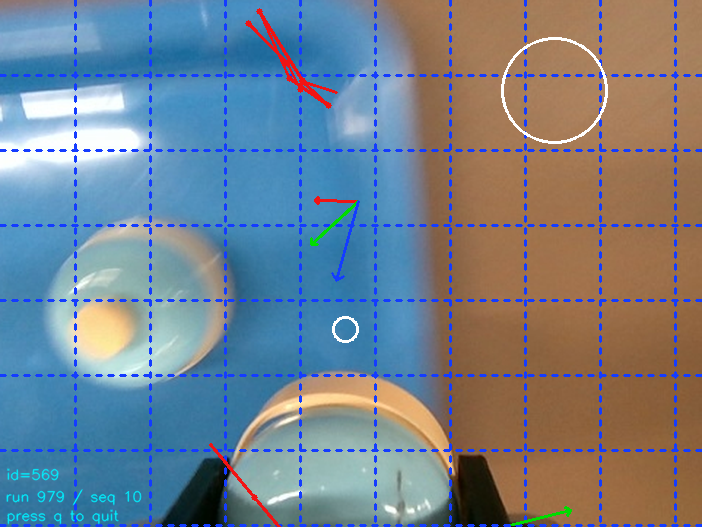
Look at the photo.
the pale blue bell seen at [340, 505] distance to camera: 12.2 cm
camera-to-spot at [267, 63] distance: 21.7 cm
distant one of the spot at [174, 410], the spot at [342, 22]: the spot at [174, 410]
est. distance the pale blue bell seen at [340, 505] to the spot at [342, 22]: 14.8 cm
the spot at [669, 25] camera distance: 21.0 cm
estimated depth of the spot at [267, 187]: 22.8 cm
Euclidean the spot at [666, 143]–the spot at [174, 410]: 23.2 cm
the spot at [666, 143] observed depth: 21.8 cm
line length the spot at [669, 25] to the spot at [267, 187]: 16.8 cm
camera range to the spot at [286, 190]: 22.8 cm
